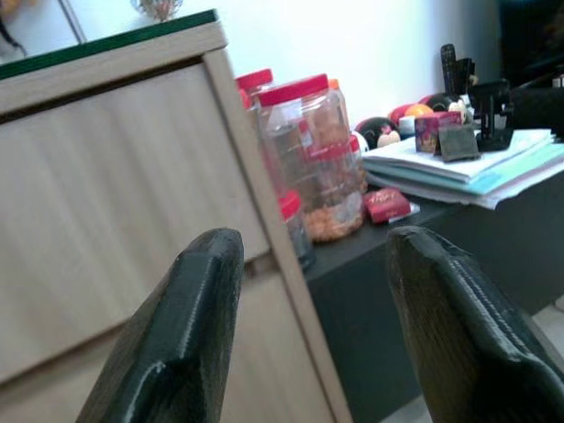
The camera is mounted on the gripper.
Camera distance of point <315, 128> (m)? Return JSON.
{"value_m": 0.58}

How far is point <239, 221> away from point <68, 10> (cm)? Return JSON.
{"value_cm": 64}

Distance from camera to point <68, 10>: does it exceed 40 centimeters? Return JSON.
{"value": true}

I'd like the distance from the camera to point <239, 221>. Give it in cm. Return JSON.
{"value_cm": 27}

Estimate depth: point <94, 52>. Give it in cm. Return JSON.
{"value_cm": 23}

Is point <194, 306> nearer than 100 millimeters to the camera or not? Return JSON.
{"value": true}

